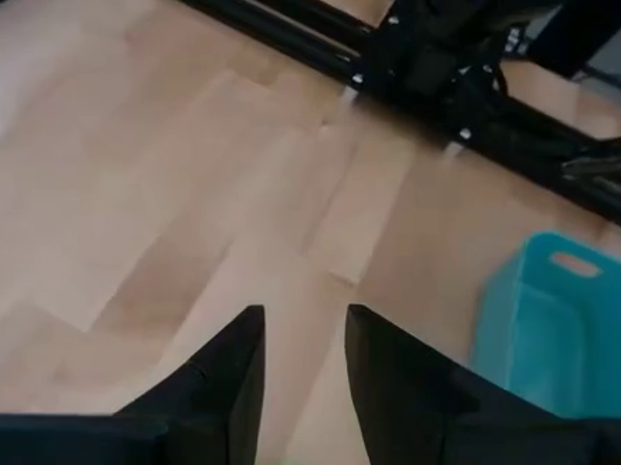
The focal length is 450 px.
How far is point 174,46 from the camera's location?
41.3 centimetres

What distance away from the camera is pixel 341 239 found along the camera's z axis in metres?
0.356

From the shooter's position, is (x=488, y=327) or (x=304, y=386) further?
(x=488, y=327)

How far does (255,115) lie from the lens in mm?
397

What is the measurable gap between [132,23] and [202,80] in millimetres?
95

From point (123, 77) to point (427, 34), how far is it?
0.838 feet

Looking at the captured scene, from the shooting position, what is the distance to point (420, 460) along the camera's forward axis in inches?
2.65

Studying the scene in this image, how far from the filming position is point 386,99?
0.433 m

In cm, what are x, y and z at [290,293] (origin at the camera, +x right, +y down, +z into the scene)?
(-1.5, 4.3, 32.0)

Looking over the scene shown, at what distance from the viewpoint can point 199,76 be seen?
40.2 cm

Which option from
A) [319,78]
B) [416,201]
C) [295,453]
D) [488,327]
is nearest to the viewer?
[295,453]

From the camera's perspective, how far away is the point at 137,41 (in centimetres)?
40.4

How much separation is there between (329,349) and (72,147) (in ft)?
0.797

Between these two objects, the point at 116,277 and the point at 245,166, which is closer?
the point at 116,277

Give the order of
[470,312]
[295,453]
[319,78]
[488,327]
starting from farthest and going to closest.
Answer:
[319,78] > [470,312] > [488,327] > [295,453]

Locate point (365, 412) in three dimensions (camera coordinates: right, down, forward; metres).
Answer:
(0.011, 0.036, 0.090)

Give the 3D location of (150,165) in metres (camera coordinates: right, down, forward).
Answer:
(-0.124, -0.052, 0.340)

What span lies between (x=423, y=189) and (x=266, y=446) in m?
0.250

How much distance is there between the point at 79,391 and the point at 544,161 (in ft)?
1.402

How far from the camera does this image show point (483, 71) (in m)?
0.426

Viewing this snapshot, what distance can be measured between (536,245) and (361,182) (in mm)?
138

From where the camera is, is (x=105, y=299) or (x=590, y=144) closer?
(x=105, y=299)

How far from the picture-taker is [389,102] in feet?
1.419
